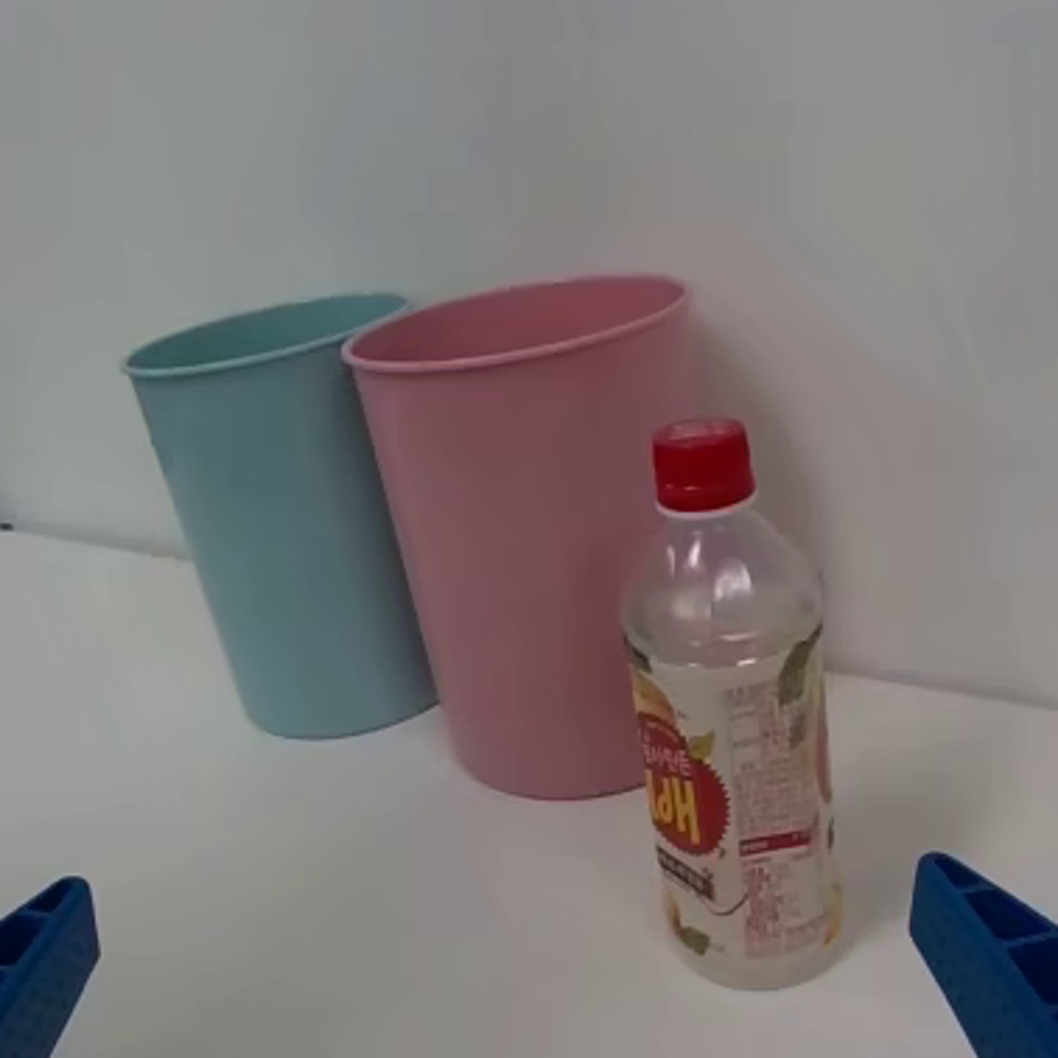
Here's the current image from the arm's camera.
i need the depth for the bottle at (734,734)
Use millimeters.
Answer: about 360 millimeters
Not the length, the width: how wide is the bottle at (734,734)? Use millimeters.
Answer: about 64 millimeters
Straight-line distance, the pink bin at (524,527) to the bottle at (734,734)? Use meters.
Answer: about 0.151 meters
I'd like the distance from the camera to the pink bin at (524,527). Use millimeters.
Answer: about 474 millimeters
